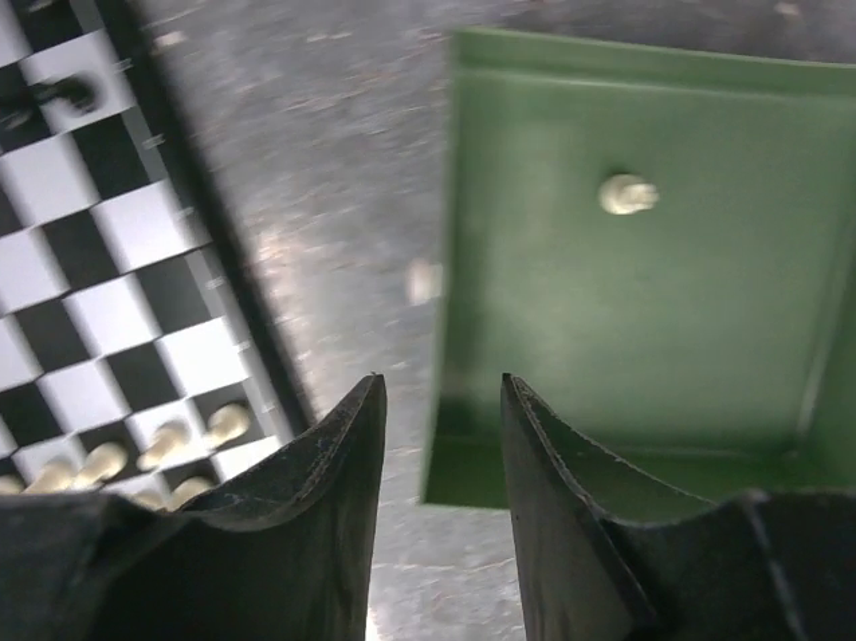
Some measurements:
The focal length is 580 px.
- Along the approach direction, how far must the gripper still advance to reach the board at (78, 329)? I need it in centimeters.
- 8.8 centimeters
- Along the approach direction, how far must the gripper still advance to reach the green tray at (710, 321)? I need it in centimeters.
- 9.5 centimeters
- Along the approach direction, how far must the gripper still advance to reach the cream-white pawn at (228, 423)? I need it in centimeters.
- 5.6 centimeters
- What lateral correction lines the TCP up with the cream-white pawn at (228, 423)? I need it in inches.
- 4.0 inches left
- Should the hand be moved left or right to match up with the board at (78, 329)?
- Left
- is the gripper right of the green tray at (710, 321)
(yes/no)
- No
